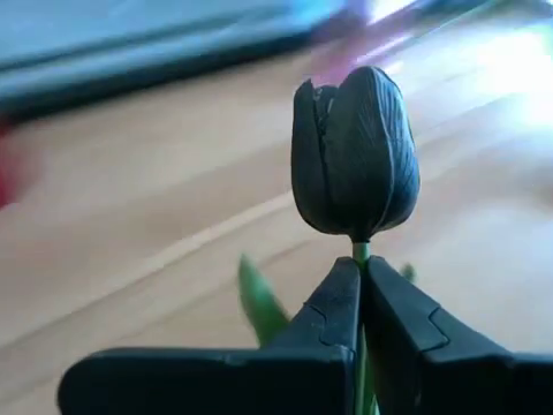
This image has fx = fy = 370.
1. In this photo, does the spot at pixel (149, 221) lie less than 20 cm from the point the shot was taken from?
no
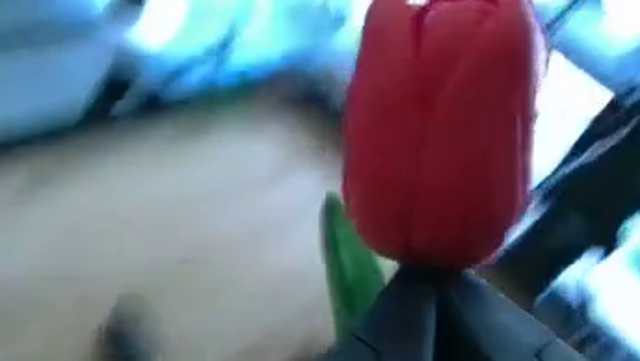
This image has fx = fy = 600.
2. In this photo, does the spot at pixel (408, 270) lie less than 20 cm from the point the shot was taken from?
yes
